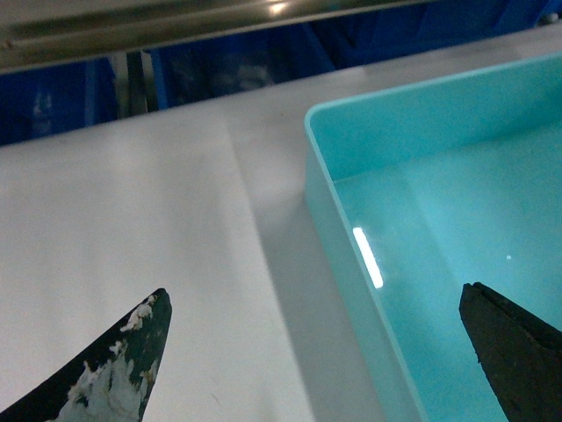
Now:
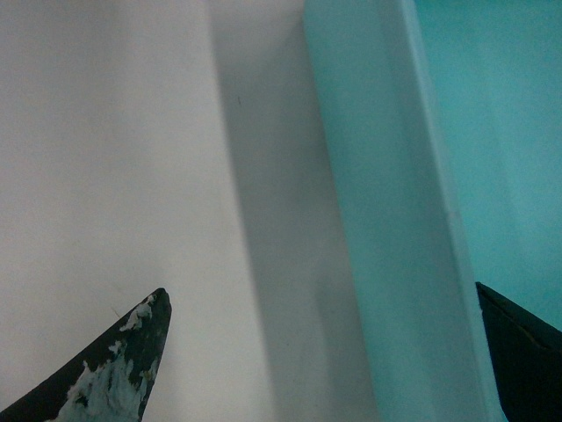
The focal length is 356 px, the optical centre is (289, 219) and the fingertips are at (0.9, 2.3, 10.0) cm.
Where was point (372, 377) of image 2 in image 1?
out of view
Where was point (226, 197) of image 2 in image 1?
[275, 313]
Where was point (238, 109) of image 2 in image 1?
[275, 256]
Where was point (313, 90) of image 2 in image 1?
[318, 241]
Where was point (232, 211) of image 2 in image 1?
[281, 321]
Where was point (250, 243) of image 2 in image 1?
[295, 341]
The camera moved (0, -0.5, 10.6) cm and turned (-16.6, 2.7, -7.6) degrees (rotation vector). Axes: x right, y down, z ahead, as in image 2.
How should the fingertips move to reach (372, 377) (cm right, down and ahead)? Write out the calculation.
In image 1: out of view, so can't triangulate
Estimated depth: about 14.4 cm
Right of the camera = (x - centre x) * depth / focal length = (372 - 289) * 14.4 / 356 = 3.4 cm
Down from the camera = (y - centre y) * depth / focal length = (377 - 219) * 14.4 / 356 = 6.4 cm
Offset = (right, down, depth) - fingertips = (3.4, 6.4, 14.4) - (0.9, 2.3, 10.0) = (2.5, 4.1, 4.4) cm
Would the fingertips close on that exact spot? no
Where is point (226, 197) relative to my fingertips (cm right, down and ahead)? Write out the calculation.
In image 1: (275, 313)
Lens distortion: small
Corrected for the turn = (275, 313) rotated by (16.6, -2.7, 7.6) degrees = (254, 204)
Shift in x = 254 - 226 = 28 px
Pixels from centre = 254 - 289 = -35 px
Depth = (focal length * move right - pixels from centre * move ahead) / shift = (356 * 0 - (-35) * 10.6) / 28 = (0 - (-371)) / 28 = 371 / 28 = 13.2 cm
Right of the camera = (x - centre x) * depth / focal length = (226 - 289) * 13.2 / 356 = -2.3 cm
Down from the camera = (y - centre y) * depth / focal length = (197 - 219) * 13.2 / 356 = -0.8 cm
Offset = (right, down, depth) - fingertips = (-2.3, -0.8, 13.2) - (0.9, 2.3, 10.0) = (-3.2, -3.1, 3.2) cm
Would the fingertips close on that exact spot? no
